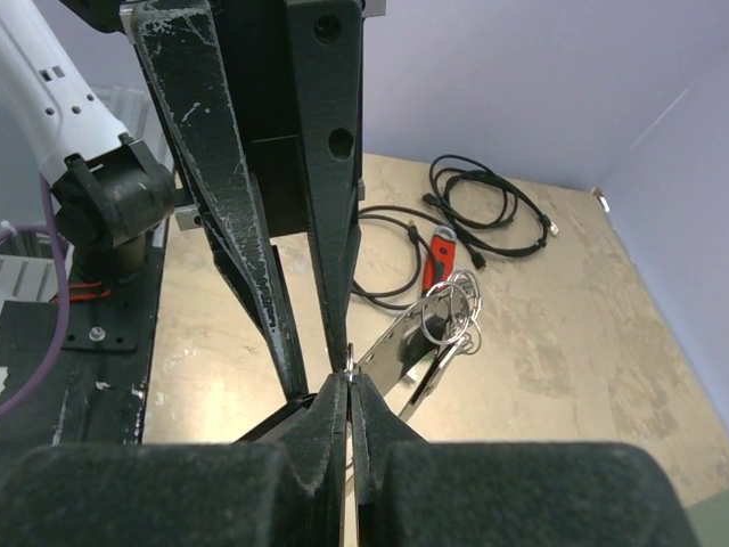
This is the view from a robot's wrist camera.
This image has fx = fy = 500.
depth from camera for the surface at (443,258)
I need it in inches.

25.5 in

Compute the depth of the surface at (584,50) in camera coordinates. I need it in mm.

704 mm

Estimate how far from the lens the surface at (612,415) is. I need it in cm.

60.0 cm

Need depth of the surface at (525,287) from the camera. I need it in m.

0.689 m

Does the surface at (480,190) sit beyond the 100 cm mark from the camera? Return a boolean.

False

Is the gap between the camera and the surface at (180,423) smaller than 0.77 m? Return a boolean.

True

